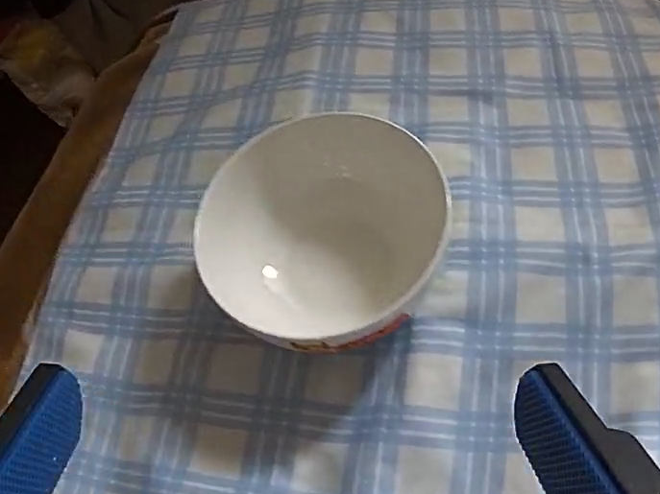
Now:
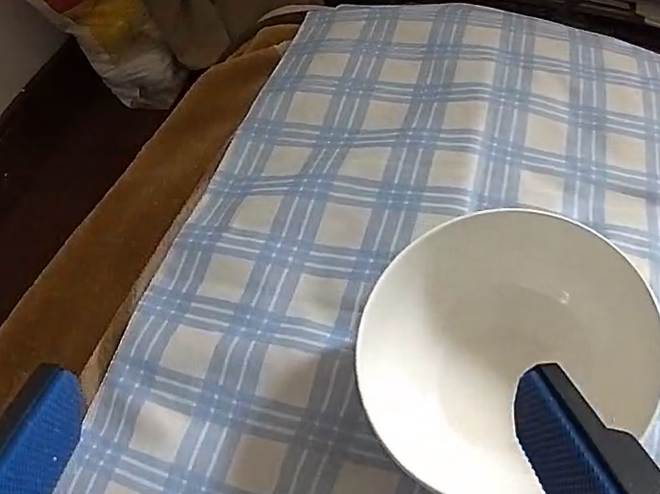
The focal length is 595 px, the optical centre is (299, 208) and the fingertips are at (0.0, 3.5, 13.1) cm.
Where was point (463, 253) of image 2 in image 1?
[282, 161]
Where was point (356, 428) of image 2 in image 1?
[224, 316]
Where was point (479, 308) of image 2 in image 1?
[308, 203]
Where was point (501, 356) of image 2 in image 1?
[337, 240]
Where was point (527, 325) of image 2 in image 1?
[353, 211]
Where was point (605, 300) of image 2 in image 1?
[406, 175]
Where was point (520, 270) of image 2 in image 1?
[333, 166]
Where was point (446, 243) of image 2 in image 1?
[262, 154]
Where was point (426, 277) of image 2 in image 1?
[258, 187]
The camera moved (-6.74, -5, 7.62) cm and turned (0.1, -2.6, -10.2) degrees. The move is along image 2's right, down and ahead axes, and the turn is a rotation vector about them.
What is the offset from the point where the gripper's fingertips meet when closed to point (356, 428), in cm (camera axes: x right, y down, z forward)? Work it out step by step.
In image 1: (224, 316)
Lens distortion: too large to triangulate
Estimated depth ≈ 27.6 cm
Right of the camera ≈ 2.8 cm
Down from the camera ≈ 10.8 cm
Offset = (right, down, depth) − fingertips = (2.8, 10.8, 27.6) − (0.0, 3.5, 13.1) = (2.8, 7.3, 14.5) cm
Is that point where the fingertips would close? no
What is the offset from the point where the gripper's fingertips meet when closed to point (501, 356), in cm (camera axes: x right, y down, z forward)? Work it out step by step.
In image 1: (337, 240)
Lens distortion: too large to triangulate
Estimated depth ≈ 28.0 cm
Right of the camera ≈ 10.2 cm
Down from the camera ≈ 7.4 cm
Offset = (right, down, depth) − fingertips = (10.2, 7.4, 28.0) − (0.0, 3.5, 13.1) = (10.2, 3.9, 14.9) cm
Is that point where the fingertips would close? no
